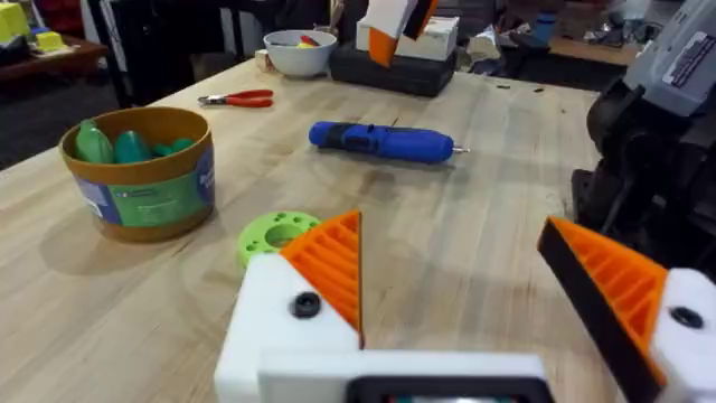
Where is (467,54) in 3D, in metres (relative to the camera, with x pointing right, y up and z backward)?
(0.413, 0.557, -1.499)

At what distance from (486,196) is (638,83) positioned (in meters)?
0.201

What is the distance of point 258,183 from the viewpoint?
0.526 metres

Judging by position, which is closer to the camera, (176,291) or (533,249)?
(176,291)

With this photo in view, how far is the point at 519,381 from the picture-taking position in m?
0.101

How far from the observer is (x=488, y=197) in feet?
1.692

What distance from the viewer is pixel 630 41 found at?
1722 mm

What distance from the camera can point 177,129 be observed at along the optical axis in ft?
1.550

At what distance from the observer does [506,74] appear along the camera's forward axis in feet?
5.300

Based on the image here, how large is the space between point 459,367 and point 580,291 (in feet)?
0.308

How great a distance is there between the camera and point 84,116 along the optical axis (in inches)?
109.52

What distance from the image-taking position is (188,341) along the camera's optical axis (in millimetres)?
329

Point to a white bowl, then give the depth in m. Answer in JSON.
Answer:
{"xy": [299, 50], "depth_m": 0.800}

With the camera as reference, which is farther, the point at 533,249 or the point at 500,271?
the point at 533,249

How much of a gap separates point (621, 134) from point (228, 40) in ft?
9.011

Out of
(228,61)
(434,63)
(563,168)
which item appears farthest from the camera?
(228,61)

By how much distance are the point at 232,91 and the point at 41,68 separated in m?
0.875

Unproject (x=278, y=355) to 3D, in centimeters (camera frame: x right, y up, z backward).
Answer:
(-2.0, -3.9, -10.6)
